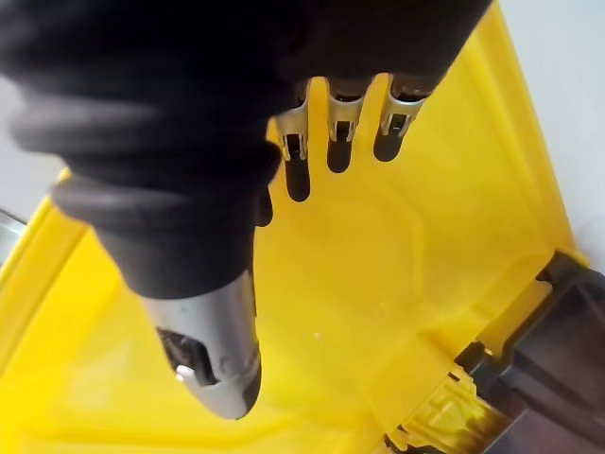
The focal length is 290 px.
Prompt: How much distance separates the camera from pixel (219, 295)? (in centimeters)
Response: 6.4

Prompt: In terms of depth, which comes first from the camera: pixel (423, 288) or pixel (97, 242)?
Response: pixel (97, 242)

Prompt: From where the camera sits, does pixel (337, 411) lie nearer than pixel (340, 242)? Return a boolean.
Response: False

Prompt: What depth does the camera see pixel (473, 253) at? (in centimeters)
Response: 24.3

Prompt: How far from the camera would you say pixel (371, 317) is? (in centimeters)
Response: 24.0

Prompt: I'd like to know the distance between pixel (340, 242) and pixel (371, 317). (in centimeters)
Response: 7.7

